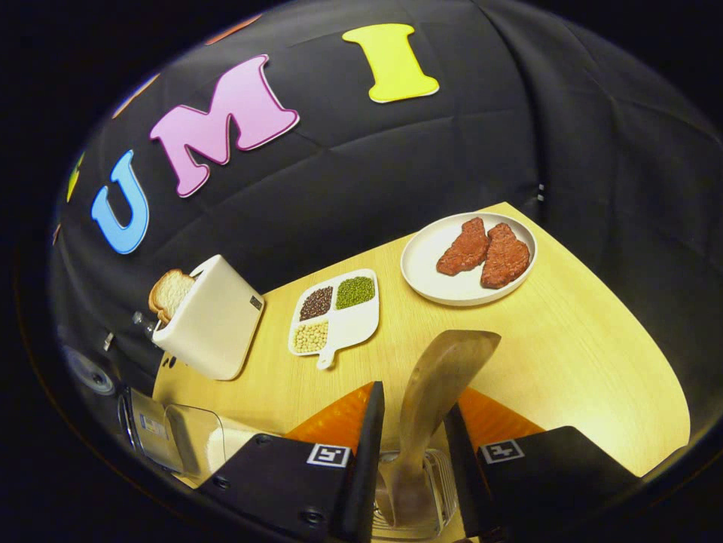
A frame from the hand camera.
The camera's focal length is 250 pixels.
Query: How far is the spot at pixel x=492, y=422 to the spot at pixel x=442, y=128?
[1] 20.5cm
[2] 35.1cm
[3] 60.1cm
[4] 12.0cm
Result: 3
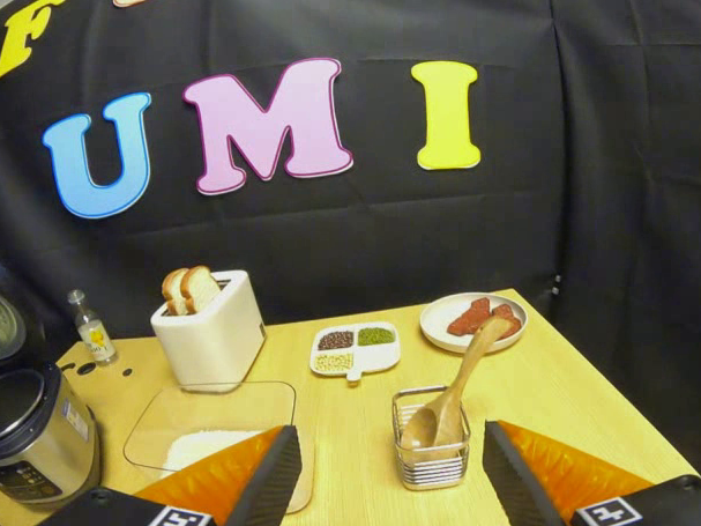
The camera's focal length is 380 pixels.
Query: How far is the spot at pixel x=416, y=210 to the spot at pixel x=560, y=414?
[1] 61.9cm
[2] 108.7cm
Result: 1
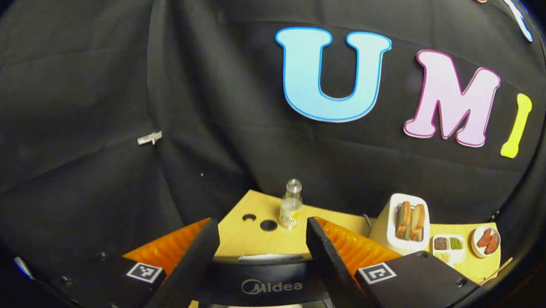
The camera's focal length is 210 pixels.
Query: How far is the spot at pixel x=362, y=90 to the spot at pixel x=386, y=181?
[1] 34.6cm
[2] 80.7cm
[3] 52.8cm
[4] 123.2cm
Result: 1
